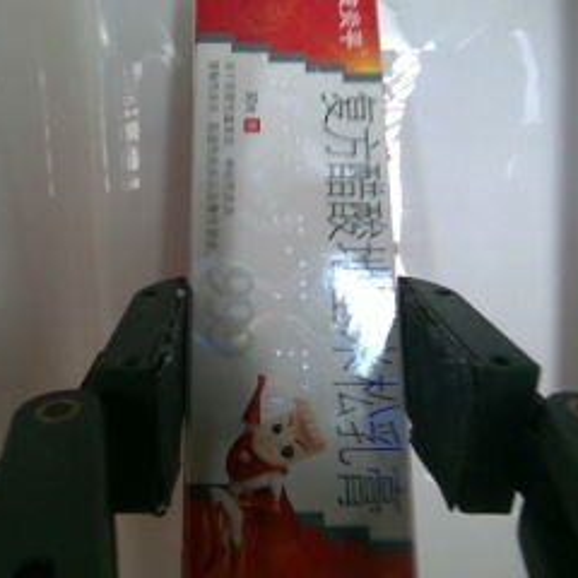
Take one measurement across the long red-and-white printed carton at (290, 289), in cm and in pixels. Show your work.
Physical size ≈ 3.7 cm
Endpoints: (193, 289), (398, 289)
Apparent size = 398 − 193 = 205 px
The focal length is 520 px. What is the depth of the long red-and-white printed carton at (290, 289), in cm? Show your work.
Distance = focal length × physical size ÷ apparent size = 520 × 3.7 ÷ 205 = 9.4 cm
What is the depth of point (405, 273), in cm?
14.7
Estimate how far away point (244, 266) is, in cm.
9.6
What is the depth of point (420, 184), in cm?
14.4
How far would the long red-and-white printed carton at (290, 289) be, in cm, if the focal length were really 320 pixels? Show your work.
Distance = focal length × physical size ÷ apparent size = 320 × 3.7 ÷ 205 = 5.8 cm
